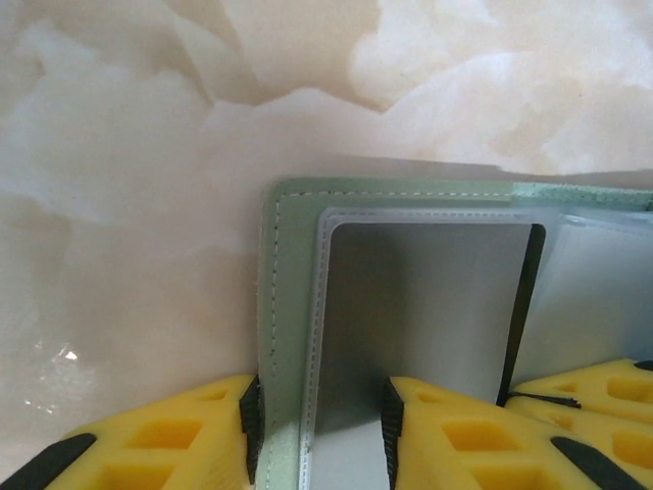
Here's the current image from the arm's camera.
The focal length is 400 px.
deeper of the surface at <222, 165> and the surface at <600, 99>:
surface at <600, 99>
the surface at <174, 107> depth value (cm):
7
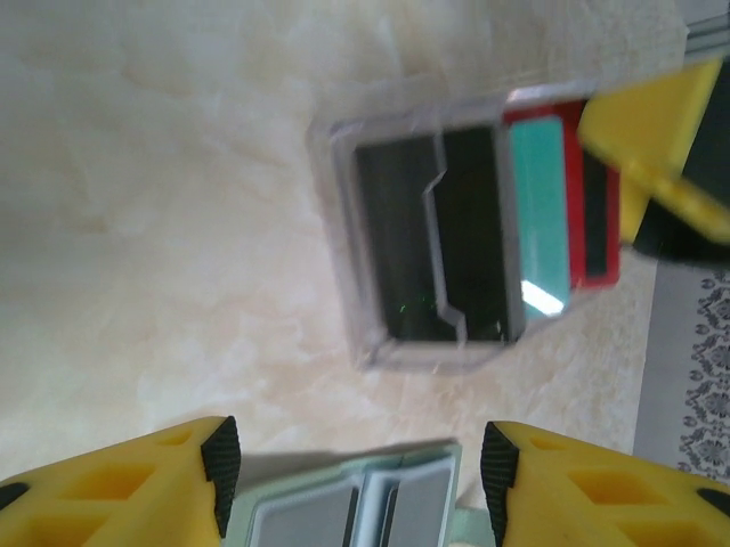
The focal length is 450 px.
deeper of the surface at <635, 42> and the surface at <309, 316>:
surface at <635, 42>
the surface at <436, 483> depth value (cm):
24
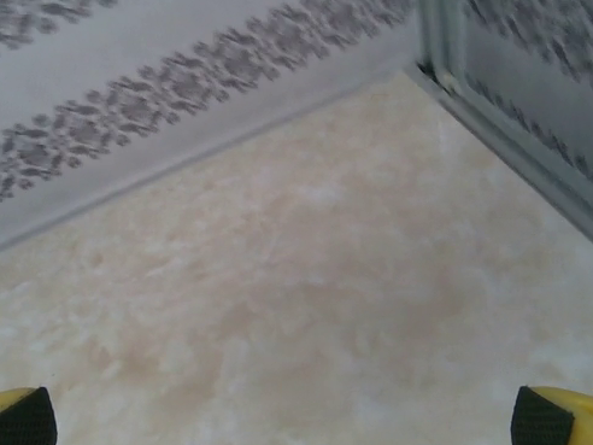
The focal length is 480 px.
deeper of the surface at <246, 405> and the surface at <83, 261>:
surface at <83, 261>
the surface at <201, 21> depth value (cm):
46
